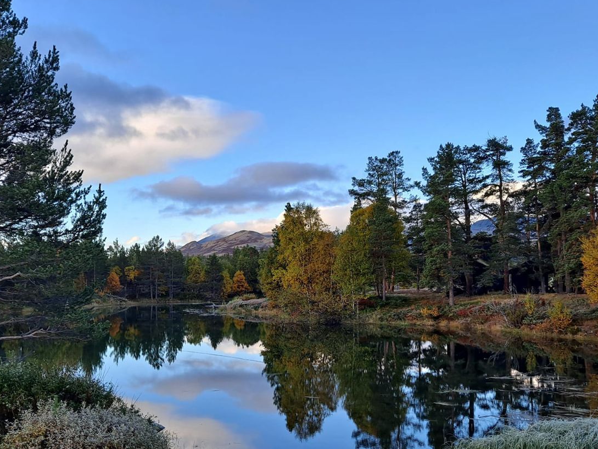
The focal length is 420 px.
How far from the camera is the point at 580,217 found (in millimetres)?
38931

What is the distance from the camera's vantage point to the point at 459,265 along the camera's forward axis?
45.0 metres

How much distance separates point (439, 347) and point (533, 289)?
2509 centimetres

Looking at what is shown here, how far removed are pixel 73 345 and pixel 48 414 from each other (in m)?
28.4

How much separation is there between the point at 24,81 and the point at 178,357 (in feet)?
73.3

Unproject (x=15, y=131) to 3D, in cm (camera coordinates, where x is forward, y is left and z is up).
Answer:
(1288, 877, 283)

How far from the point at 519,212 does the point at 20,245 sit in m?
46.4

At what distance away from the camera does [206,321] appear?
5579cm

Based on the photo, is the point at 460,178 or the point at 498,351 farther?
the point at 460,178

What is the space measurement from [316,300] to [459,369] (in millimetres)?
27329

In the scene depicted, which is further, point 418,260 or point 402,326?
point 418,260

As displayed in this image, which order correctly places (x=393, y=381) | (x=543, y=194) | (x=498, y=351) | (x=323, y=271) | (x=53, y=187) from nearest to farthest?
(x=53, y=187), (x=393, y=381), (x=498, y=351), (x=543, y=194), (x=323, y=271)

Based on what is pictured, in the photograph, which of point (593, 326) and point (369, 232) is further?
point (369, 232)

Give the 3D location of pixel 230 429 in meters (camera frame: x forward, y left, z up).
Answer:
(14.12, 2.43, -7.27)

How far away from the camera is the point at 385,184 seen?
57309 mm

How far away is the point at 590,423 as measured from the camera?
38.7ft

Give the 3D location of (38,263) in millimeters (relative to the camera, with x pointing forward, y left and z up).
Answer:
(11898, 7649, -1178)

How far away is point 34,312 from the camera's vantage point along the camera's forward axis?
13243 mm

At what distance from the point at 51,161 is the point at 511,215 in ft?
141

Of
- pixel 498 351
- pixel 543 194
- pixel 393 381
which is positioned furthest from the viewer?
pixel 543 194

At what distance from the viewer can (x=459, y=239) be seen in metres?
47.0

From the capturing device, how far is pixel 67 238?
40.8 feet

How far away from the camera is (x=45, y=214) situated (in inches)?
462
